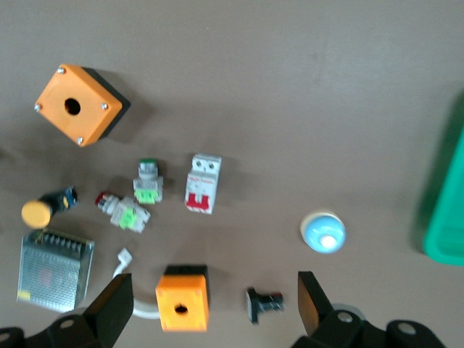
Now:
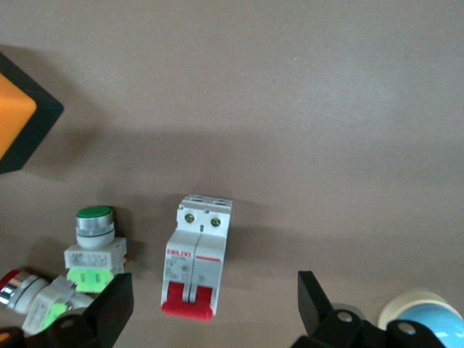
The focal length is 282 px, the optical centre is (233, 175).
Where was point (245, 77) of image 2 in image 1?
[229, 90]
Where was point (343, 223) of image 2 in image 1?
[281, 171]
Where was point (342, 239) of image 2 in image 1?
[281, 180]
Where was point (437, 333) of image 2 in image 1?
[324, 227]
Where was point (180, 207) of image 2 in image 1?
[194, 158]
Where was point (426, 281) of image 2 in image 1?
[327, 204]
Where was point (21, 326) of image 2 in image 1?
[104, 224]
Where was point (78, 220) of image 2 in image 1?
[140, 164]
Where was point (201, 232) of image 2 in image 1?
[204, 171]
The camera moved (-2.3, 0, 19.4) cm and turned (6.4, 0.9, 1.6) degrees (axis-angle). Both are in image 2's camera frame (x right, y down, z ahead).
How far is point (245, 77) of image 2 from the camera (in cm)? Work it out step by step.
Same point in image 1: (229, 90)
Lens distortion: small
Without the rotation = (229, 90) rotated by (-6.4, -0.9, -1.6) degrees = (223, 124)
Shift in y = 124 − 77 = 47 px
Pixels from centre = 124 − 175 = -51 px
Depth = (focal length × move down − pixels from centre × move ahead) ÷ shift = (282 × 0 − (-51) × 19.4) ÷ 47 = (0 − (-989.4)) ÷ 47 = 989.4 ÷ 47 = 21.1 cm
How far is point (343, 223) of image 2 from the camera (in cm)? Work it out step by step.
Same point in image 1: (281, 171)
Lens distortion: small
Without the rotation = (281, 171) rotated by (-6.4, -0.9, -1.6) degrees = (277, 201)
Shift in x = 277 − 343 = -66 px
Pixels from centre = 277 − 233 = 44 px
Depth = (focal length × move right − pixels from centre × move ahead) ÷ shift = (282 × (-2.3) − 44 × 19.4) ÷ (-66) = (-648.6 − 853.6) ÷ (-66) = -1502.2 ÷ (-66) = 22.8 cm
